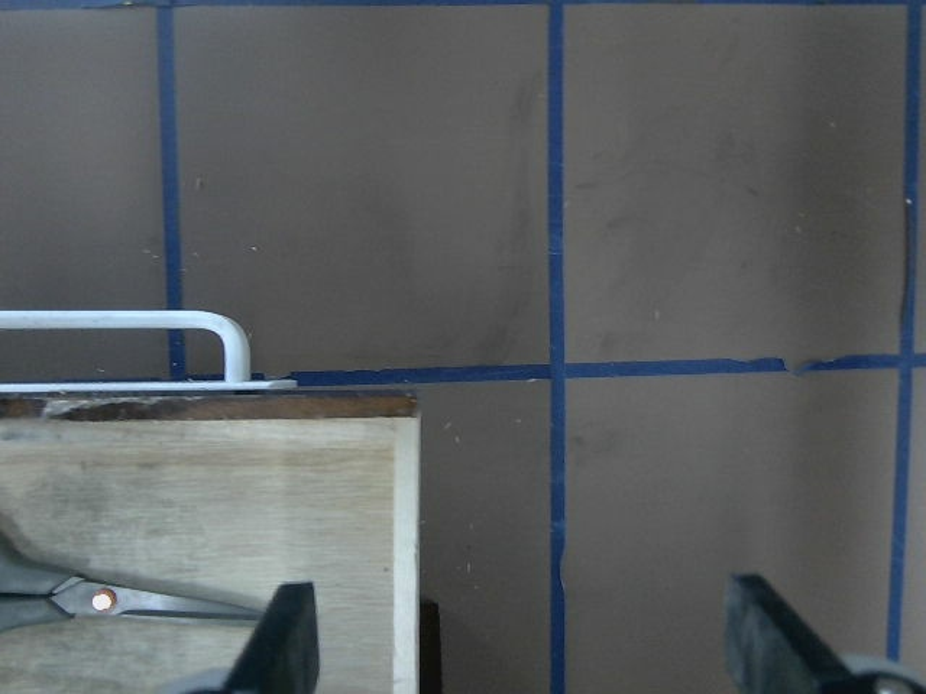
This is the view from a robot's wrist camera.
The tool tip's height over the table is 28.0 cm.
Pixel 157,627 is 12.3 cm above the table.
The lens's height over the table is 43.4 cm.
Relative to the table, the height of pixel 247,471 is 11.7 cm.
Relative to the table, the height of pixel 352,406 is 18.0 cm.
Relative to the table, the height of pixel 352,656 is 12.4 cm.
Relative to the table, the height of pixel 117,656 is 12.4 cm.
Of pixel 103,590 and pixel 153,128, pixel 153,128 is lower.
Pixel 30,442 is 11.5 cm above the table.
